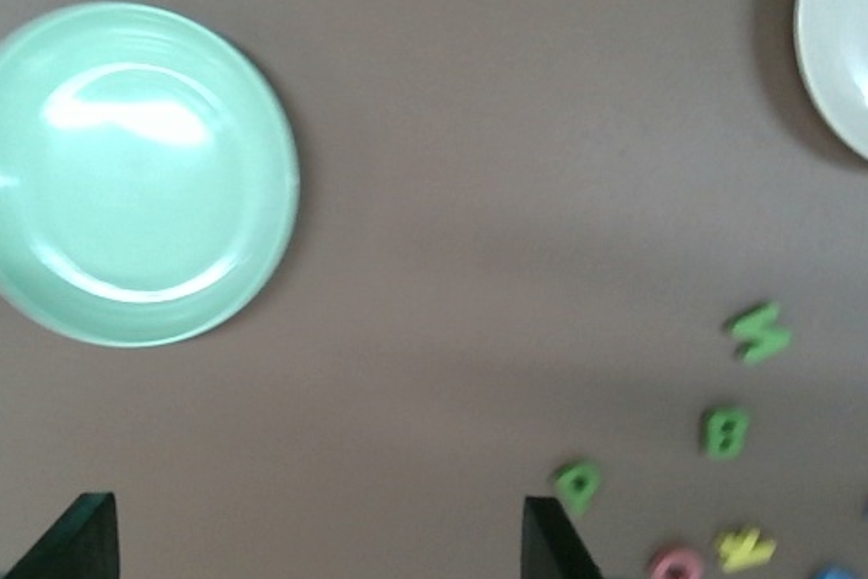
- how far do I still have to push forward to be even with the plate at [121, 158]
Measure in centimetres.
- 26 centimetres
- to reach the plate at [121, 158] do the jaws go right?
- no
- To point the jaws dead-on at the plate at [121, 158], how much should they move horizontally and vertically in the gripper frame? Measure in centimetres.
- left by 14 centimetres; up by 11 centimetres
